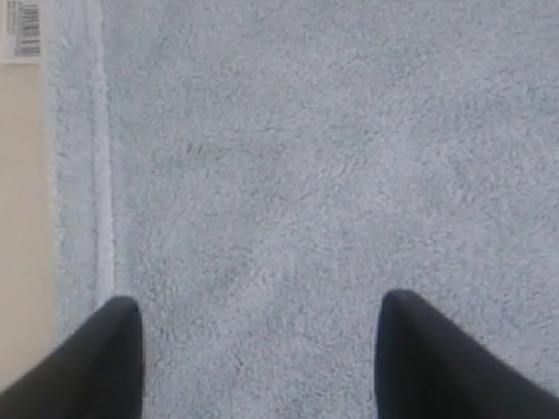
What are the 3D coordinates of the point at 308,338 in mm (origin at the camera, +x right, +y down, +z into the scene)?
(9, 41, 216)

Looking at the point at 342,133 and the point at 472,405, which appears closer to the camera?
the point at 472,405

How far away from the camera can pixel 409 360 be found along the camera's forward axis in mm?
101

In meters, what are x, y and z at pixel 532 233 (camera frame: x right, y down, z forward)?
(0.077, 0.007, 0.211)

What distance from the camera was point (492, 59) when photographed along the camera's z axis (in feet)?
0.74

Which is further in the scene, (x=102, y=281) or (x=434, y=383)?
(x=102, y=281)

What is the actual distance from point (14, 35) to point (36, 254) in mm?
91

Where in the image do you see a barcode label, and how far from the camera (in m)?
(18,26), 0.269 m

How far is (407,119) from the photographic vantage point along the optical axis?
0.23m

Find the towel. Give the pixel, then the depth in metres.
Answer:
(402, 126), 0.227 metres

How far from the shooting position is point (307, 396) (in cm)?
21.2

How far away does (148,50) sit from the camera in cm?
25.3

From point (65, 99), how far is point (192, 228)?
0.07m

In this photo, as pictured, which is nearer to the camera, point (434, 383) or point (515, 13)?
point (434, 383)

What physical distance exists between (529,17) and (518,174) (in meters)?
0.05

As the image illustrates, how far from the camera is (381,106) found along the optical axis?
0.23 metres

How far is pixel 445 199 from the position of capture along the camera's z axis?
21.8 centimetres

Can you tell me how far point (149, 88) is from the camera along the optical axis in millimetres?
249

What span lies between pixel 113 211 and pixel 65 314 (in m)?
0.04
